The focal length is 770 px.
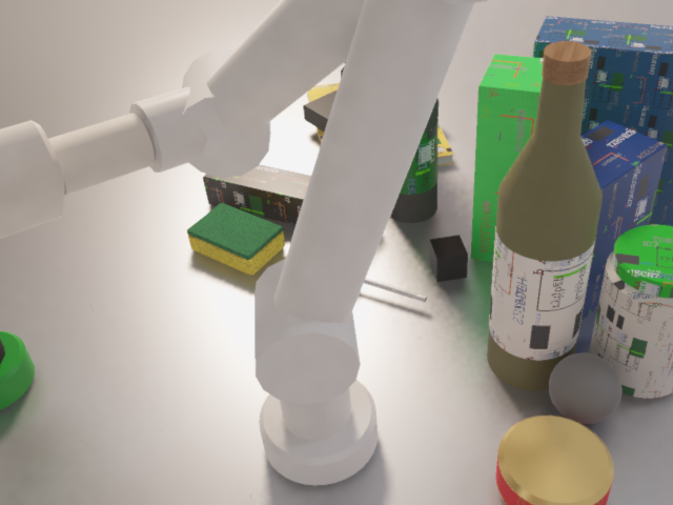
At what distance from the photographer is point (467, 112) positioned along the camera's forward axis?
104.2 centimetres

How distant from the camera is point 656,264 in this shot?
59.1 centimetres

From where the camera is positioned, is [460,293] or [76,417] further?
[460,293]

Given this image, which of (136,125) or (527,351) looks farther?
(527,351)

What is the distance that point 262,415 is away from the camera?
24.92 inches

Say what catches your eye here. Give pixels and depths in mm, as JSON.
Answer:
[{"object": "cube", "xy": [448, 258], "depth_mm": 770}, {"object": "bottle", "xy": [545, 231], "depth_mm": 560}, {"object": "can", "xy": [553, 464], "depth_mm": 575}, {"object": "ball", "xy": [585, 388], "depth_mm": 608}]

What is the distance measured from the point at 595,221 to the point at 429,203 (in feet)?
0.988

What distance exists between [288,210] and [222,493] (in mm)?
350

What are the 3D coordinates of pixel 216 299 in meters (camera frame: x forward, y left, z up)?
(0.795, 0.125, -0.048)

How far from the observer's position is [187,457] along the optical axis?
64.8cm

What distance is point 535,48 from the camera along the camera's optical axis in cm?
74.2

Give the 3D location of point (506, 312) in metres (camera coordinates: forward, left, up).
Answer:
(0.632, -0.139, -0.050)

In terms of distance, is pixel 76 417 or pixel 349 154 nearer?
pixel 349 154

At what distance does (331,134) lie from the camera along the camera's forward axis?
17.83 inches

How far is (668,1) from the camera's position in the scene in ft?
4.129

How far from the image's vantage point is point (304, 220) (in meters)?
0.492

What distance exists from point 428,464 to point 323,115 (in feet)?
1.685

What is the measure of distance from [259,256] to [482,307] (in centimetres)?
23.8
